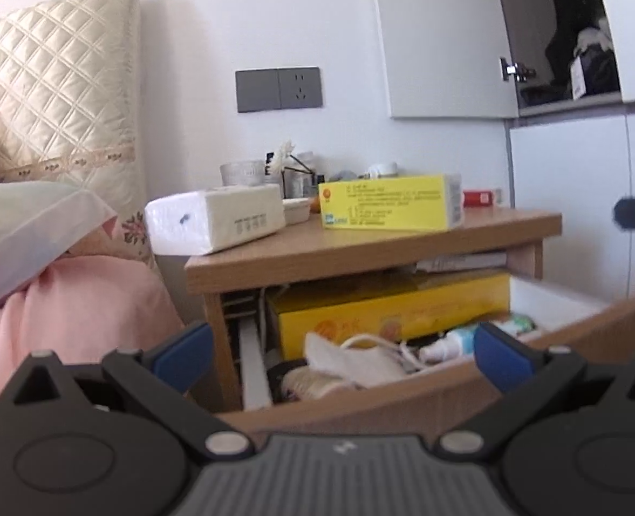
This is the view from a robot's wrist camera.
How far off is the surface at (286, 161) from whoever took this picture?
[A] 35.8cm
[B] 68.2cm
B
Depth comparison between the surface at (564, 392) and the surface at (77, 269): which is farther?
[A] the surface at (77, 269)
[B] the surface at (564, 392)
A
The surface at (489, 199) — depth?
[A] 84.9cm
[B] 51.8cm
B
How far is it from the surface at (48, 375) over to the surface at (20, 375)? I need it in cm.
0.8cm
